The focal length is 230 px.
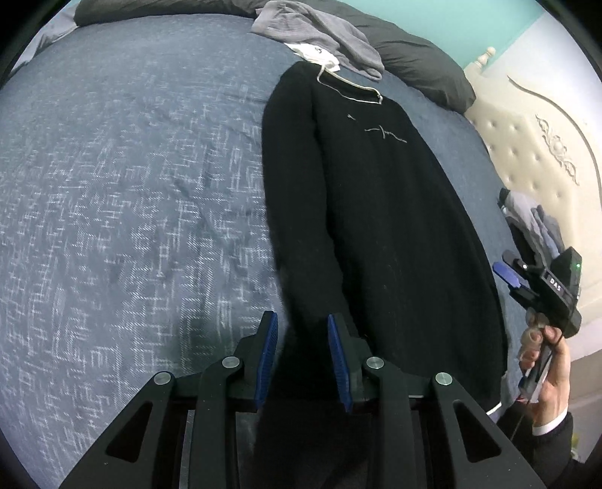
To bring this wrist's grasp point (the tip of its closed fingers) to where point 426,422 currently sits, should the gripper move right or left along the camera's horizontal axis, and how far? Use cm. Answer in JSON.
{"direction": "right", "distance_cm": 4.3}

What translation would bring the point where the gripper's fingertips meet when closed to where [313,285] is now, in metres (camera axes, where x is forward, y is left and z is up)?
(0.047, -0.009, 0.012)

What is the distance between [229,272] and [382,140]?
282 mm

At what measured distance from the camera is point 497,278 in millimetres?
367

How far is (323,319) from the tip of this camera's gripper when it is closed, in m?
0.04

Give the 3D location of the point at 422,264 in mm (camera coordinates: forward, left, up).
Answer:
(238, -136, -9)

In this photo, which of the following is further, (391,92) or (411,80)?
(411,80)

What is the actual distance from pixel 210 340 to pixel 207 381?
0.09 meters

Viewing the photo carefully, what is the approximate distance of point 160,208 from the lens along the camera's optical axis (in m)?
0.16

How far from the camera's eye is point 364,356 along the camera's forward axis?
8.4 cm

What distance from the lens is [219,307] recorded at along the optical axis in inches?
6.06

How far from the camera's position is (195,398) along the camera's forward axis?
2.45 inches

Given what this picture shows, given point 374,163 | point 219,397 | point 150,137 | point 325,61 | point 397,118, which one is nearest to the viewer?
point 219,397

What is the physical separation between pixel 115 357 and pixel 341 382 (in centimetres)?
14.2

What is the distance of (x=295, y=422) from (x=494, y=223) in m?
0.69

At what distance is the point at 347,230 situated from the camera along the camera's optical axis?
0.645ft

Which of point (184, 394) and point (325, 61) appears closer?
point (184, 394)

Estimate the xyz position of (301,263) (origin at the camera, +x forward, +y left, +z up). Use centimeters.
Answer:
(18.1, 0.1, -0.6)

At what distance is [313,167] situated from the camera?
222 mm

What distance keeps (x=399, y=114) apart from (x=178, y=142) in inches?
16.17

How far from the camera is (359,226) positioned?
7.83 inches

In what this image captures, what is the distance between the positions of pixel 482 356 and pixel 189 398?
0.31 meters

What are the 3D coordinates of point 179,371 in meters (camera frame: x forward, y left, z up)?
(0.123, 0.081, -0.076)

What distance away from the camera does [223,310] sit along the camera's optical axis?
15.4cm

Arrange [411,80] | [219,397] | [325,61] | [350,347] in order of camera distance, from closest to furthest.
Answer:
[219,397] < [350,347] < [325,61] < [411,80]

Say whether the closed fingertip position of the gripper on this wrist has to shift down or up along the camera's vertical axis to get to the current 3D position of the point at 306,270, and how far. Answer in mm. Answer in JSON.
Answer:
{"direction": "up", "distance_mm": 24}

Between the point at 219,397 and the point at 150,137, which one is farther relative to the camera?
the point at 150,137
